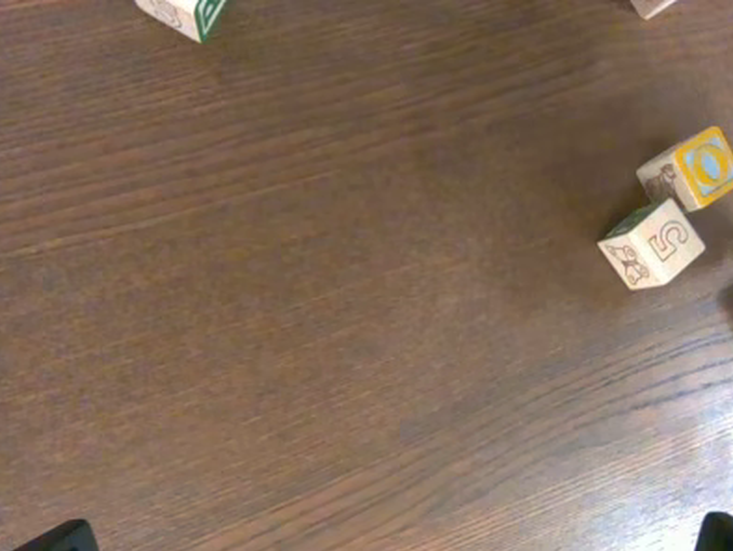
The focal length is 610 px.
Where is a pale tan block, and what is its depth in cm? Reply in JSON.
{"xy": [653, 244], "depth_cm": 28.2}
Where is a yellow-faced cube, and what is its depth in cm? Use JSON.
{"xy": [694, 174], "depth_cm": 28.7}
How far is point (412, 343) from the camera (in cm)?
28.9
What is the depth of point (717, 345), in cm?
32.0
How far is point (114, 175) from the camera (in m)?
0.27
